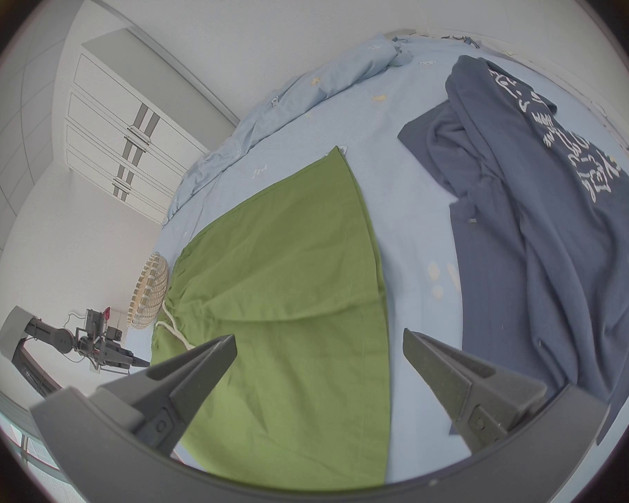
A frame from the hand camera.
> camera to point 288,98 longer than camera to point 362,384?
yes
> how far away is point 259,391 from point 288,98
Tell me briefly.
Taking depth into account, point 288,98 and point 259,391 are 74.4cm apart.
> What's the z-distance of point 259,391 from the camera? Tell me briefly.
Point 259,391 is at a depth of 16.3cm.
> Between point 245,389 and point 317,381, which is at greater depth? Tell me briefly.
For point 245,389 versus point 317,381, the deeper object is point 245,389.
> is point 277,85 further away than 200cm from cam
no
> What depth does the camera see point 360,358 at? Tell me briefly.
The depth of point 360,358 is 13.2cm.
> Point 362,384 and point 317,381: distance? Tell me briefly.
The real-world distance between point 362,384 and point 317,381 is approximately 4.2cm.
